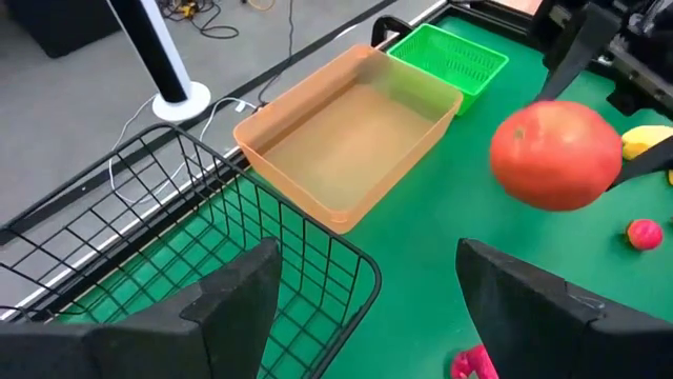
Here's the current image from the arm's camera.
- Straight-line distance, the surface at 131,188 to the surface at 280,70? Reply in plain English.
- Around 3.3ft, point to point.
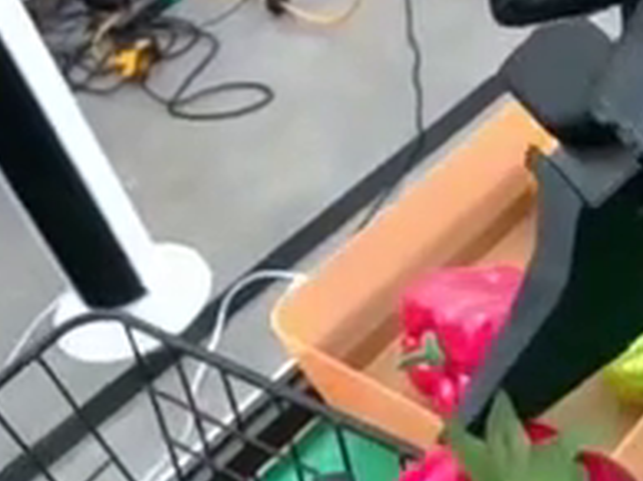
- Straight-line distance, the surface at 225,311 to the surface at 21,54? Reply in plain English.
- Around 1.8ft, point to point.
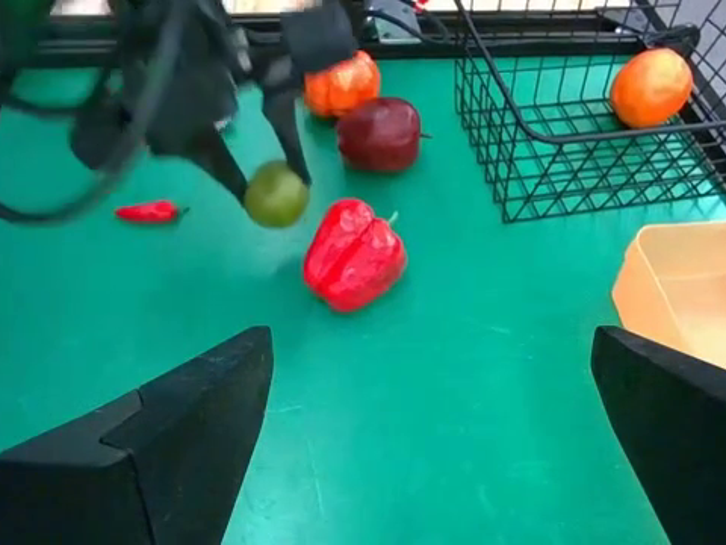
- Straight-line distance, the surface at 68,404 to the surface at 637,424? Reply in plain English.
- Around 1.2ft, point to point.
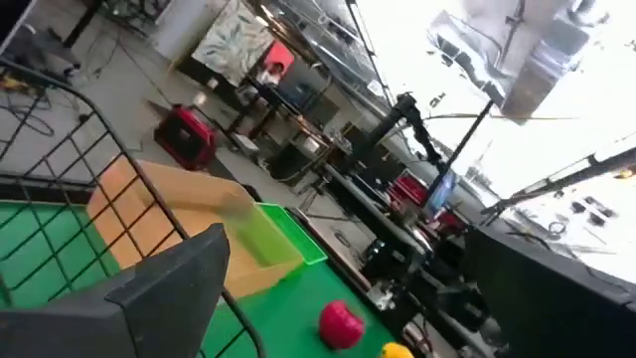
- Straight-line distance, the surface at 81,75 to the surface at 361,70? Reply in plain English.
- Around 9.5ft, point to point.
